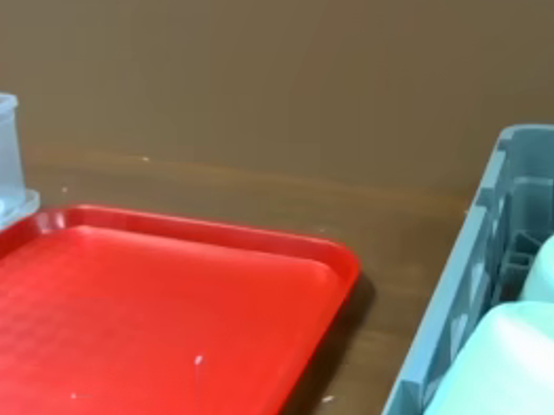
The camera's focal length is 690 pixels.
From where the picture was taken, the rack @ [397, 409] is about 24.0cm away.
From where the picture was taken, the point at [308, 142] is about 67.5cm away.
From where the picture was taken, the point at [62, 1] is about 73.9cm away.
From where the picture was taken, the point at [378, 184] is about 65.8cm away.
From where the picture was taken, the point at [493, 295] is about 44.1cm away.
From where the picture was taken, the point at [156, 317] is about 47.3cm away.
A string stretched from the point at [62, 1] to the rack @ [397, 409] would measure 63.5cm.
